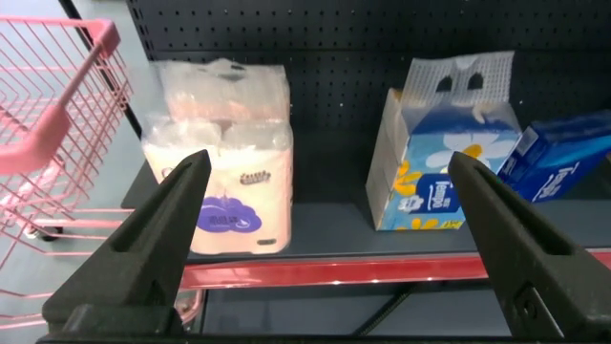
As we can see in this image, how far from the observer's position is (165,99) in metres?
0.312

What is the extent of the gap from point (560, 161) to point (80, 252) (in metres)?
1.215

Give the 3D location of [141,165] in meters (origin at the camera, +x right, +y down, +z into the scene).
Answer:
(-0.630, -0.021, 1.210)

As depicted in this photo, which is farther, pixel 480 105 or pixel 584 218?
pixel 584 218

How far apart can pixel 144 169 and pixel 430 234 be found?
1082mm

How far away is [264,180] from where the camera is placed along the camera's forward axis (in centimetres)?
33.4

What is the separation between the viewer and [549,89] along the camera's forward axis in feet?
1.874

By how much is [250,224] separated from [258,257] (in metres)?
0.070

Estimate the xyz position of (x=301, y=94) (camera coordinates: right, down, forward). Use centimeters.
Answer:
(-0.5, -13.8, 56.0)

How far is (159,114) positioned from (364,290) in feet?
2.434

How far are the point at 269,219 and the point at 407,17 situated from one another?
0.364 metres

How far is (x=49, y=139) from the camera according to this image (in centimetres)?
31.5

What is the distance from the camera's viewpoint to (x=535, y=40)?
50.4 cm

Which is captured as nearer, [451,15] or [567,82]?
[451,15]

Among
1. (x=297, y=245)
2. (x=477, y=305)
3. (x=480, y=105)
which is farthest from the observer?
(x=477, y=305)

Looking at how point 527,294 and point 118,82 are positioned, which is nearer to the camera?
point 527,294

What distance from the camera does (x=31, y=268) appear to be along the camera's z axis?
37.57 inches

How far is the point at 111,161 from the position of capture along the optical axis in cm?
123.0

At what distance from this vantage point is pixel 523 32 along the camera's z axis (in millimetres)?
494

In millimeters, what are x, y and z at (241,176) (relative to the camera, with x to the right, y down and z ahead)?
(-66, 5, 328)

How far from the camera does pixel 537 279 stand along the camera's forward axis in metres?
0.076

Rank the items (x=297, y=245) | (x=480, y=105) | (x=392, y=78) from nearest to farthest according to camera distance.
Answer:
(x=480, y=105)
(x=297, y=245)
(x=392, y=78)
